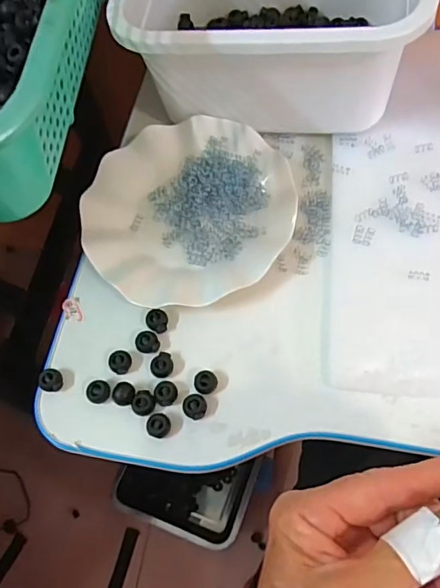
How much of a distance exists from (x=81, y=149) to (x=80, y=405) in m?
0.392

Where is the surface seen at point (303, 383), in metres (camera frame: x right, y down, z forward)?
(0.064, 0.069, 0.378)

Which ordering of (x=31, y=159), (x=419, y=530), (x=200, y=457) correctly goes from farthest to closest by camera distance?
(x=200, y=457) > (x=31, y=159) > (x=419, y=530)

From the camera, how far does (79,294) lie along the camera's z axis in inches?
16.81

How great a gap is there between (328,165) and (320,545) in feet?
1.126

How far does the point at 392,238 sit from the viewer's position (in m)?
0.412

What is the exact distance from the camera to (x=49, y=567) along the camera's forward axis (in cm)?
93.9

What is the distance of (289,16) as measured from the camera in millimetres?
510

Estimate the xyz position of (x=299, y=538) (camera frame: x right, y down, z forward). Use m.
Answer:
(0.036, 0.111, 0.221)

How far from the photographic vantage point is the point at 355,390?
37.1 centimetres

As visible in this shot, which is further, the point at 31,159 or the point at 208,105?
the point at 208,105

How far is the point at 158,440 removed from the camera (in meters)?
0.362

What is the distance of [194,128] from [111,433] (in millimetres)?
284

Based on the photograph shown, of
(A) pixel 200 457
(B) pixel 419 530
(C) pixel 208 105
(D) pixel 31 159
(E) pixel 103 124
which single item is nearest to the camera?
(B) pixel 419 530

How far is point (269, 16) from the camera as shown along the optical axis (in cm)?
52.8

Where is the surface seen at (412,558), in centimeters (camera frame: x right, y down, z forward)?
(7.9, 10.8, 19.9)

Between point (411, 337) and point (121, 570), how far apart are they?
0.796 metres

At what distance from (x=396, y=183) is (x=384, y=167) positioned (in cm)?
1.9

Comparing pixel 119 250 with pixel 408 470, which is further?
pixel 119 250

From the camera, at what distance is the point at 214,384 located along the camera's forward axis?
37.4 centimetres

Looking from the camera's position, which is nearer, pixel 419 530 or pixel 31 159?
pixel 419 530

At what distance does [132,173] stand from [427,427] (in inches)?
13.03

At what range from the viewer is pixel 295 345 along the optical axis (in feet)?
1.286
